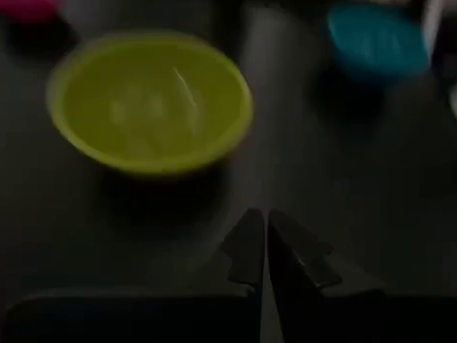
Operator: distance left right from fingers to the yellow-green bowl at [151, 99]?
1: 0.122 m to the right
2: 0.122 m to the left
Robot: 2: 0.122 m to the left
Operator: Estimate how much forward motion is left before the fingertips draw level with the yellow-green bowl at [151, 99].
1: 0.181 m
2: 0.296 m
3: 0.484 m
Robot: 2: 0.296 m
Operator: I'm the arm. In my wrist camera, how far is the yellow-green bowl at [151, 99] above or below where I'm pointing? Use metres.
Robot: 0.005 m up.
